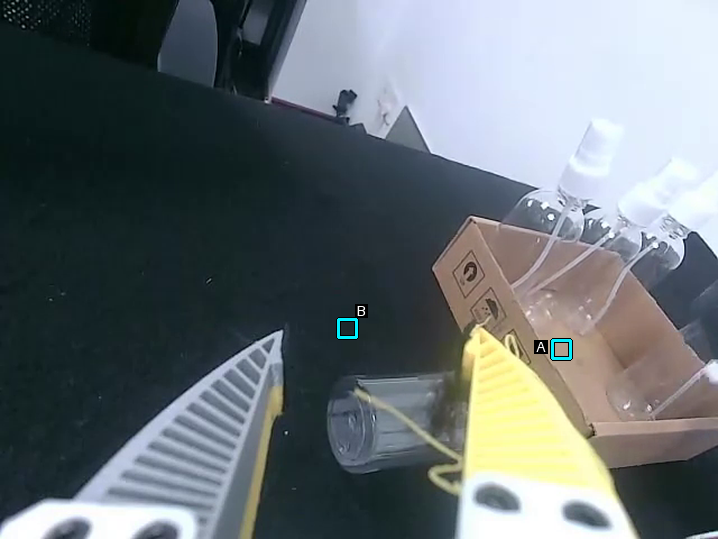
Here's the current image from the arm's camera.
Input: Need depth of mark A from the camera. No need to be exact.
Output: roughly 377 mm
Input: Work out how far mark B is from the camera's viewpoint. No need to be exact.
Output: roughly 305 mm
